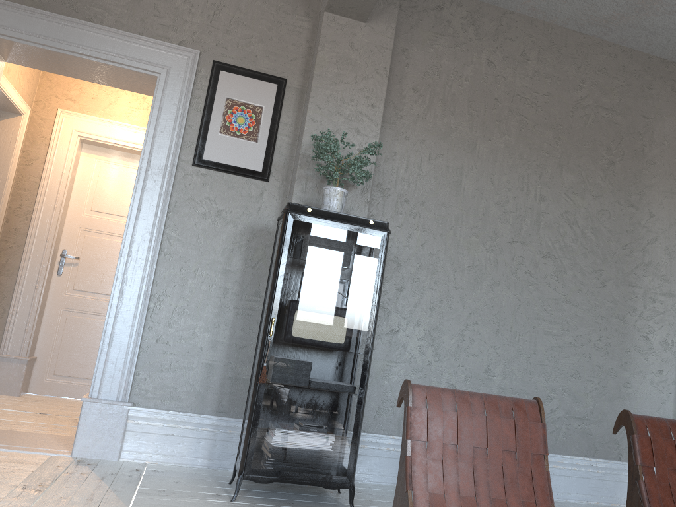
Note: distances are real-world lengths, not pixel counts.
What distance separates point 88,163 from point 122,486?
3.35 m

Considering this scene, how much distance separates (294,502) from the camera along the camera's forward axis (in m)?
2.88

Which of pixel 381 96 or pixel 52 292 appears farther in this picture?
pixel 52 292

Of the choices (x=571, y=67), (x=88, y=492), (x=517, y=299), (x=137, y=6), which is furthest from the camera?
(x=571, y=67)

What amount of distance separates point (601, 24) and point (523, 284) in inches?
77.3

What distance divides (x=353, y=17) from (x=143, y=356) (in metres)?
2.37

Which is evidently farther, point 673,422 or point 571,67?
point 571,67

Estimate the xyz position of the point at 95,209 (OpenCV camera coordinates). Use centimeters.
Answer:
(-236, -39, 515)

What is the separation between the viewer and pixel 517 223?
13.1 ft

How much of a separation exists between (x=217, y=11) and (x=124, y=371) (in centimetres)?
223

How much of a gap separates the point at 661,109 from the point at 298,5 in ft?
9.22

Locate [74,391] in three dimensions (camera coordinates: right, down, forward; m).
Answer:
(-2.44, 1.16, 4.95)

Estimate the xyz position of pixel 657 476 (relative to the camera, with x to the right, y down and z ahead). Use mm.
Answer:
(1023, 774, 2031)

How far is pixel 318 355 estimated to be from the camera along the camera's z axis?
292 centimetres

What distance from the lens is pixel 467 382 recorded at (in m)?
3.78

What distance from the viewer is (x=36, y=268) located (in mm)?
4814

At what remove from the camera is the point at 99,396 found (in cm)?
318

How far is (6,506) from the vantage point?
2.23 meters

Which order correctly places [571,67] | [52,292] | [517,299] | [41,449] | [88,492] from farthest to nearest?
[52,292] > [571,67] > [517,299] > [41,449] > [88,492]

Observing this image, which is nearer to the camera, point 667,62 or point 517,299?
point 517,299

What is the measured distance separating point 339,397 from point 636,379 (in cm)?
236

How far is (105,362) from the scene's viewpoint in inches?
126

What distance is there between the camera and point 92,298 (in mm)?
5066
